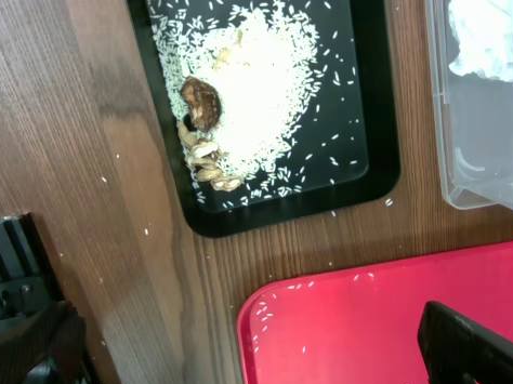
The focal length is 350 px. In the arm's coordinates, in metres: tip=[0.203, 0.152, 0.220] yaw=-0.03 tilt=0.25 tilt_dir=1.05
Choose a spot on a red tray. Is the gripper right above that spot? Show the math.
Red tray: pixel (327, 325)
Going straight down, the gripper lands at: (220, 173)
Gap right in the picture ≈ 0.113 m
Gap up in the picture ≈ -0.170 m
Picture right, in the arm's axes = (cos(yaw), sin(yaw)) = (cos(-0.03), sin(-0.03)) = (1.000, -0.030)
Picture up, in the arm's axes = (-sin(yaw), cos(yaw)) = (0.030, 1.000)
Move = gap right · picture right + gap up · picture up = 0.113 · (1.000, -0.030) + (-0.170) · (0.030, 1.000) = (0.108, -0.173) m
Goal = tip + move = (0.203, 0.152) + (0.108, -0.173) = (0.311, -0.021) m
Distance to move = √(0.108² + (-0.173)²) = 0.204 m
Lined up (within 0.02 m)? 0.204 ≥ 0.02, so no
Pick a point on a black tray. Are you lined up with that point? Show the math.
Black tray: pixel (365, 180)
Going straight down, the gripper lands at: (220, 173)
Gap right in the picture ≈ 0.139 m
Gap up in the picture ≈ -0.009 m
Picture right, in the arm's axes = (cos(yaw), sin(yaw)) = (cos(-0.03), sin(-0.03)) = (1.000, -0.030)
Picture up, in the arm's axes = (-sin(yaw), cos(yaw)) = (0.030, 1.000)
Move = gap right · picture right + gap up · picture up = 0.139 · (1.000, -0.030) + (-0.009) · (0.030, 1.000) = (0.139, -0.013) m
Goal = tip + move = (0.203, 0.152) + (0.139, -0.013) = (0.342, 0.139) m
Distance to move = √(0.139² + (-0.013)²) = 0.140 m
Lined up (within 0.02 m)? 0.140 ≥ 0.02, so no
